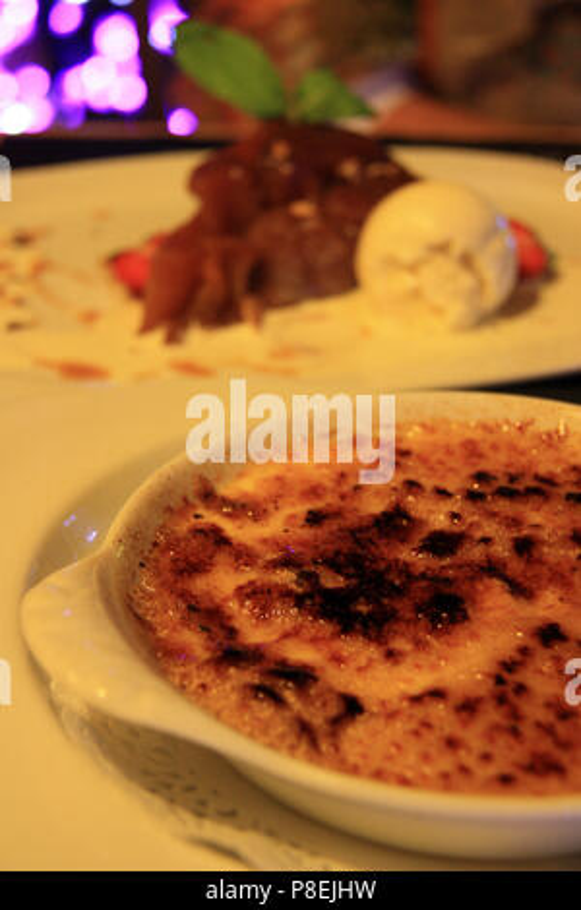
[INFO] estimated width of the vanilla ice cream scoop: 0.048m
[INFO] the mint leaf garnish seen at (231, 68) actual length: 0.043m
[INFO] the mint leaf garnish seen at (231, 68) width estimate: 0.022m
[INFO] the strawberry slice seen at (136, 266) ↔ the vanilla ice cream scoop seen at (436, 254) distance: 0.098m
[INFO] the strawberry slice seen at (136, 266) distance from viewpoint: 0.529m
